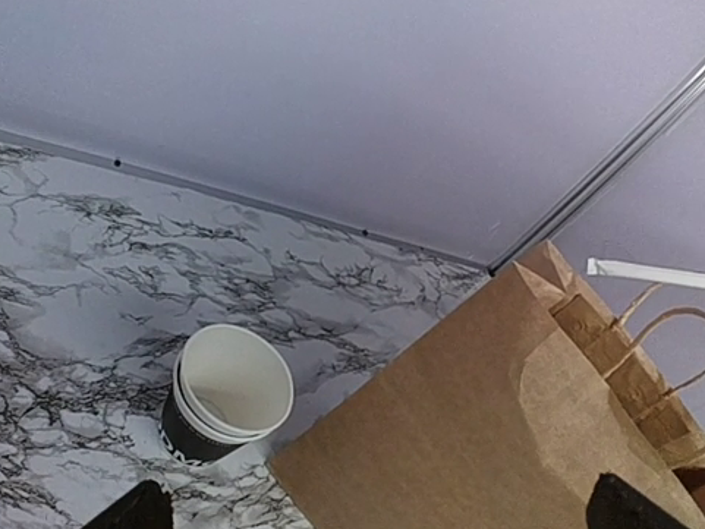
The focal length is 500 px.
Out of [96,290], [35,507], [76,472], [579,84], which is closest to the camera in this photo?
[35,507]

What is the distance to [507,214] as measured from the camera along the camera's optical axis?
2.946 ft

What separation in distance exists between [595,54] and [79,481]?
0.832m

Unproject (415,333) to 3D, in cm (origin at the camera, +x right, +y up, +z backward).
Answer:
(9.1, -10.0, -71.0)

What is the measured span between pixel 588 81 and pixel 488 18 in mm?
230

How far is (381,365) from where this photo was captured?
0.627 m

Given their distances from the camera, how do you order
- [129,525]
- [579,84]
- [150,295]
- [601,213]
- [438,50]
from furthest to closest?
[601,213] > [579,84] > [438,50] > [150,295] > [129,525]

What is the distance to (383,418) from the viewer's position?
353 mm

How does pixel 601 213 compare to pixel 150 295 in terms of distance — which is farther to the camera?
pixel 601 213

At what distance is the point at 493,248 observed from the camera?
0.973 m

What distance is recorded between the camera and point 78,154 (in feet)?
1.852

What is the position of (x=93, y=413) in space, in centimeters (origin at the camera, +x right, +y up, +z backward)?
(-22.6, -13.0, -37.8)

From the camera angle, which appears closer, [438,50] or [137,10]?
[137,10]

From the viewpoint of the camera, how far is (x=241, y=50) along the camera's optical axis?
534mm

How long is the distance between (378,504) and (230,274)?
12.73 inches

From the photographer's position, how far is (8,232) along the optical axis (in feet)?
1.397

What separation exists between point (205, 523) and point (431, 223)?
63.2cm

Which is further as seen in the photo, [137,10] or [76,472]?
[137,10]

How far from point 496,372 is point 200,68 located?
1.545 feet

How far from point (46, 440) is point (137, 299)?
18.1 cm

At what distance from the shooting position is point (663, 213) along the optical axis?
2.467 feet

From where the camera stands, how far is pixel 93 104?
530mm

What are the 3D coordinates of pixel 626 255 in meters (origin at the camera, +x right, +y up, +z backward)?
(0.494, 0.014, -0.799)
